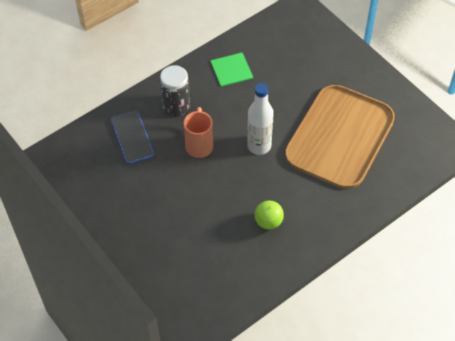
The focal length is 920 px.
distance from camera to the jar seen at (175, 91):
228 cm
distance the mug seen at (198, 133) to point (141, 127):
20 cm
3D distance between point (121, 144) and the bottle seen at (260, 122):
37 cm
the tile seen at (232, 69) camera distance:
246 cm
